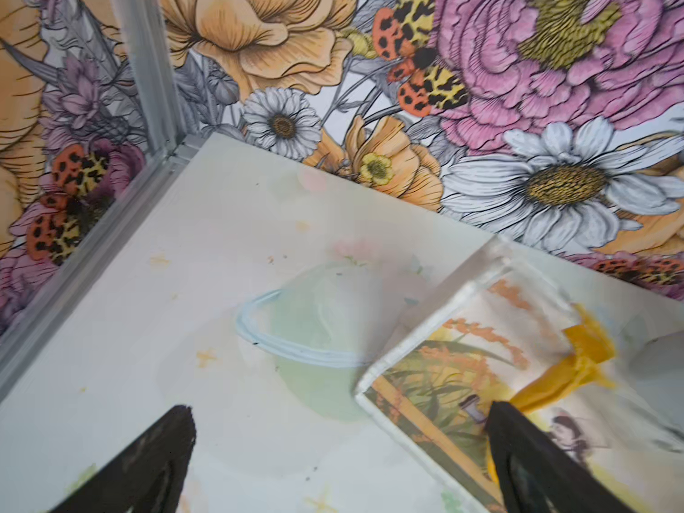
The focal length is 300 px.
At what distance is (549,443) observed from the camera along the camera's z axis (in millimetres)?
75

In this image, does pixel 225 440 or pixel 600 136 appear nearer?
pixel 225 440

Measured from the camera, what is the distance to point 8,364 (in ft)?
0.993

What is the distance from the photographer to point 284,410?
33.0 centimetres

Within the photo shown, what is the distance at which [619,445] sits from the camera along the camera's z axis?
236 mm

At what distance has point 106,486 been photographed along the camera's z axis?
66 millimetres

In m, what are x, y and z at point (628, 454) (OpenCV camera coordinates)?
(0.216, 0.140, 0.231)

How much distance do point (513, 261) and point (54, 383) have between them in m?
0.421

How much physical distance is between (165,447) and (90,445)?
11.47 inches

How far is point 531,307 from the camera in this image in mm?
217

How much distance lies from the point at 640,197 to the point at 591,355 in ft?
1.347

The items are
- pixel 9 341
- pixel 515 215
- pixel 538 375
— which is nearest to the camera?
pixel 538 375

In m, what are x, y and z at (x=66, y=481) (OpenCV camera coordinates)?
(-0.236, 0.181, 0.266)

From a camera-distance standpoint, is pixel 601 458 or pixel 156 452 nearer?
pixel 156 452

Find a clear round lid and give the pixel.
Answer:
(309, 326)

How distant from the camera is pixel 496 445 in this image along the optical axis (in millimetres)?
94

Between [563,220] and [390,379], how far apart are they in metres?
0.410

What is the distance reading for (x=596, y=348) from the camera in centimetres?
20.0
